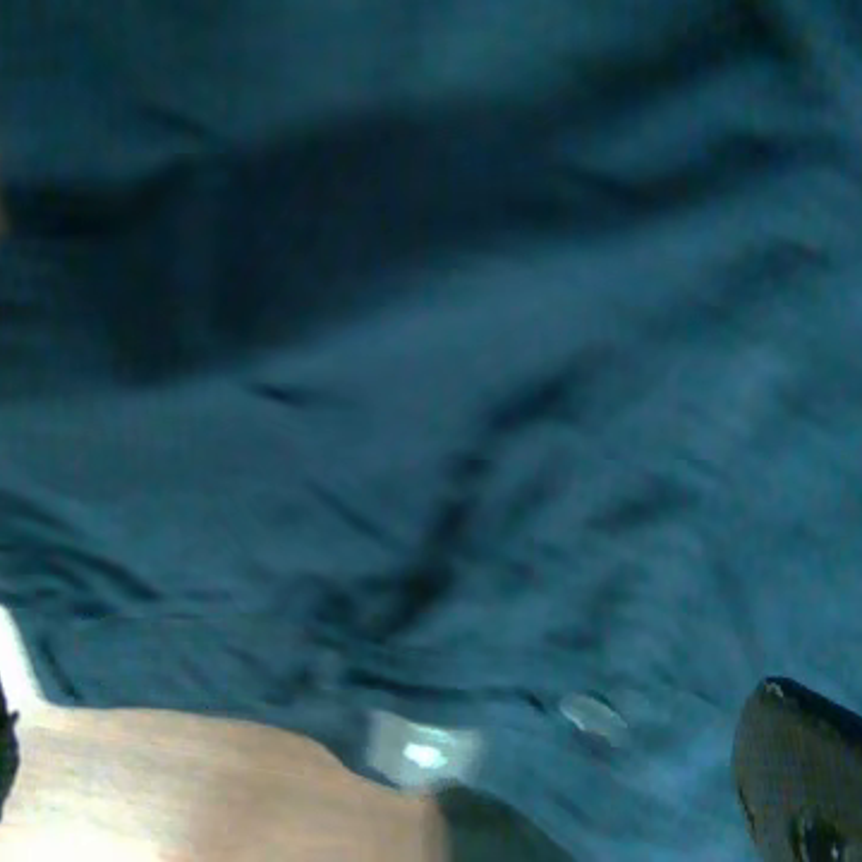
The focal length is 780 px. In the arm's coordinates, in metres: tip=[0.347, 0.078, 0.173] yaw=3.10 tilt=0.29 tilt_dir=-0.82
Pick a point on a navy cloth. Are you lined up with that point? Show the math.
Navy cloth: pixel (537, 360)
Spot straight below the gripper: (484, 416)
Error right in the image ≈ 0.017 m
Error up in the image ≈ 0.020 m
Image right, in the arm's axes = (cos(yaw), sin(yaw)) = (cos(3.10), sin(3.10)) = (-0.999, 0.042)
Image up, in the arm's axes = (-sin(yaw), cos(yaw)) = (-0.042, -0.999)
Move = error right * image right + error up * image up = 0.017 * (-0.999, 0.042) + 0.020 * (-0.042, -0.999) = (-0.018, -0.019) m
Goal = tip + move = (0.347, 0.078) + (-0.018, -0.019) = (0.329, 0.059) m
Distance to move = sqrt((-0.018)^2 + (-0.019)^2) = 0.026 m
Lined up (within 0.02 m)? 0.026 >= 0.02, so no
